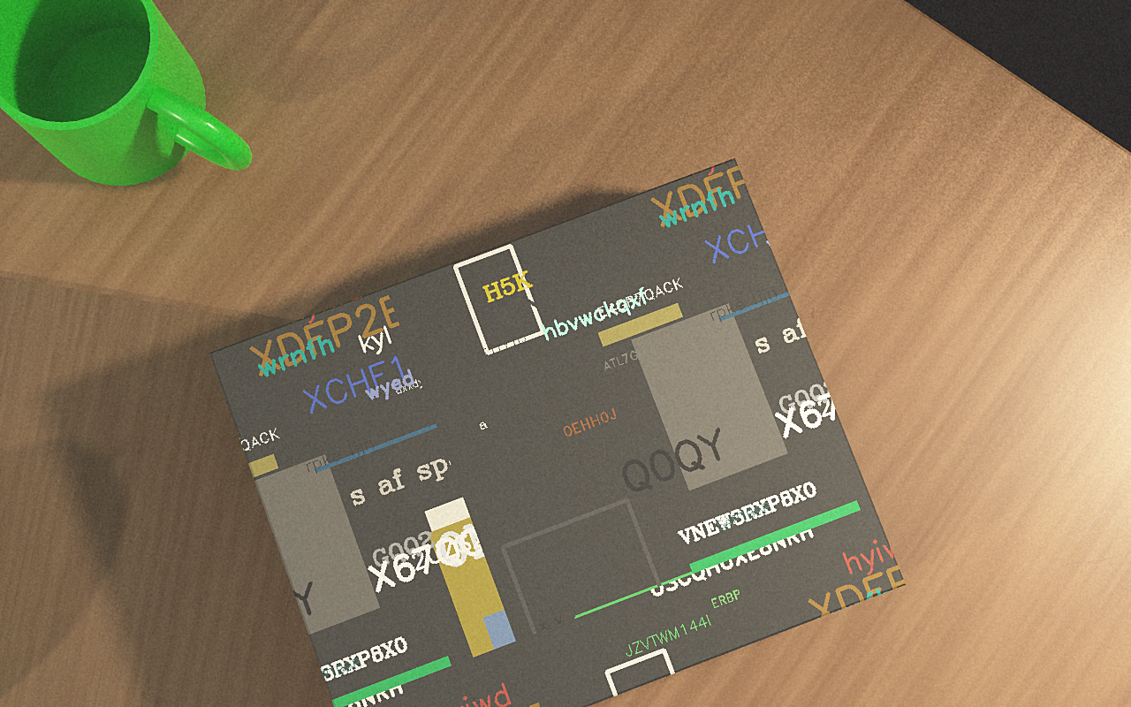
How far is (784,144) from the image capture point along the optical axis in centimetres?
76.1

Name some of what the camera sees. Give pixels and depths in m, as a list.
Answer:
- mug [93, 74]: 0.763 m

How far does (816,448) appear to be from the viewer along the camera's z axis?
2.229 feet

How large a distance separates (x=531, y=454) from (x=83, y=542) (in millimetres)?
193

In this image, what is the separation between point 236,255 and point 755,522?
24.1cm

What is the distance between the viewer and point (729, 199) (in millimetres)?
693

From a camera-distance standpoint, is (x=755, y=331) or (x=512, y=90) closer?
(x=755, y=331)

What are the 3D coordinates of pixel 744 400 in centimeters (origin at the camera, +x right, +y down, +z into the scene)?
(6.6, 1.7, 68.2)

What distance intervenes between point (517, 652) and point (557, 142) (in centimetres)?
21.6

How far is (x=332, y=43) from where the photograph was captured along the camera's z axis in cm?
76.8

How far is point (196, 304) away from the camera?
29.64 inches

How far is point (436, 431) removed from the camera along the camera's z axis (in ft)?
2.235

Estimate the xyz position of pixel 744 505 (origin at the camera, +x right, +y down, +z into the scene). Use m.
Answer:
(0.065, 0.055, 0.677)

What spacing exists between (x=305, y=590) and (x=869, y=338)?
0.814 feet

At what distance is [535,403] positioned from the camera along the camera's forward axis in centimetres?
68.2

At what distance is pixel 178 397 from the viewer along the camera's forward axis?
2.446ft

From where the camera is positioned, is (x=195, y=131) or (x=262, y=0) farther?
(x=262, y=0)
